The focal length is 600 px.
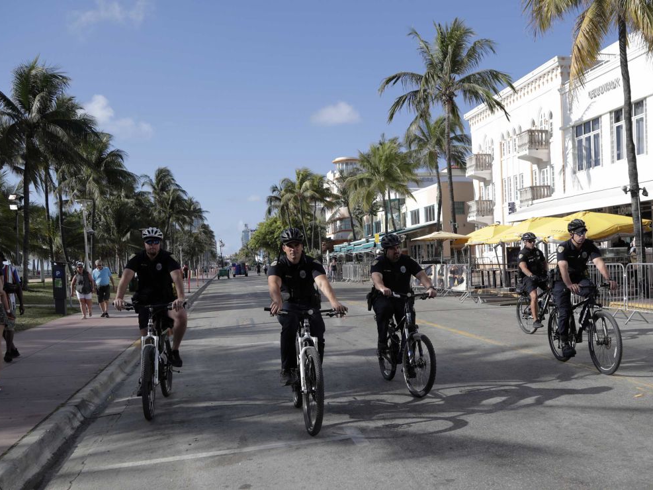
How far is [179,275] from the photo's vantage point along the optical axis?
6.43 metres

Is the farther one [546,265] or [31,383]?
[546,265]

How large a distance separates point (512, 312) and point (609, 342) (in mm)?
9042

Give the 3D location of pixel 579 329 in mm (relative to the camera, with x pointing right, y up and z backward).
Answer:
(3222, -1076, -7721)

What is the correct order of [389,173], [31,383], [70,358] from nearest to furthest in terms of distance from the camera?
[31,383]
[70,358]
[389,173]

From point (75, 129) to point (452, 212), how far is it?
1839 cm

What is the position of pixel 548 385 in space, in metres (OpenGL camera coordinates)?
(2.50, -1.57, -6.80)

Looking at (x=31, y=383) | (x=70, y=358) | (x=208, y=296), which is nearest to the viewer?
(x=31, y=383)

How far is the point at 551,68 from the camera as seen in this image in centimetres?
2882

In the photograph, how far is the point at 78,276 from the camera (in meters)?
18.0

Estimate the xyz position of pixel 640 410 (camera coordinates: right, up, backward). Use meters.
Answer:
(2.93, -1.54, -5.66)

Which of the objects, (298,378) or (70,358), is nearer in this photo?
(298,378)

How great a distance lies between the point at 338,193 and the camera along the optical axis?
77844 mm

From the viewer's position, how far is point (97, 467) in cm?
477

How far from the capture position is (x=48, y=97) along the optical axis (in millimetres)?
28415

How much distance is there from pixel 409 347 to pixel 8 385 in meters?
5.07

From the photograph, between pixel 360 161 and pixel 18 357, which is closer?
pixel 18 357

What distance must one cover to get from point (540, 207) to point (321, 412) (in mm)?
24620

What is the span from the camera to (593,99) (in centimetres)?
2555

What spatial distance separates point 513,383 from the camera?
7.01 metres

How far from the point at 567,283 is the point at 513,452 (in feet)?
11.7

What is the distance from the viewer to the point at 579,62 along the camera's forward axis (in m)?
16.3

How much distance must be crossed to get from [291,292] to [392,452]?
1.89 m
